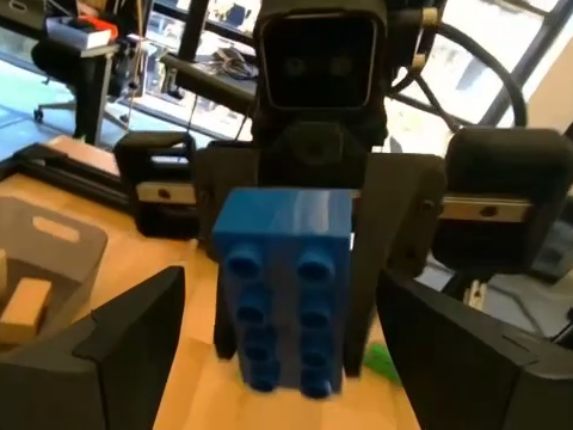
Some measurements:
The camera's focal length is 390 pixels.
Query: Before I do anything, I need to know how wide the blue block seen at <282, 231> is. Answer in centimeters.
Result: I'd say 3 centimeters.
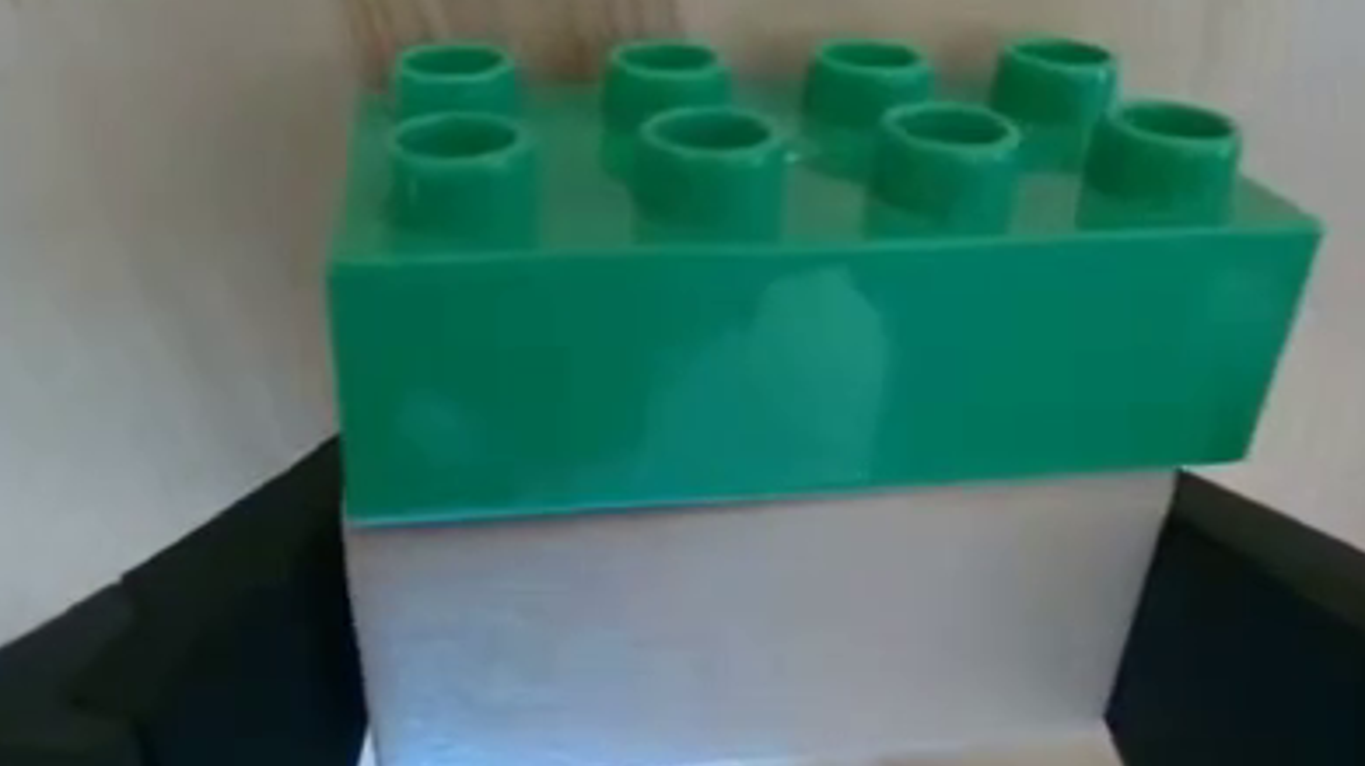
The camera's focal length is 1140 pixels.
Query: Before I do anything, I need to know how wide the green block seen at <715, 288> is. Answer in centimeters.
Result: I'd say 3 centimeters.
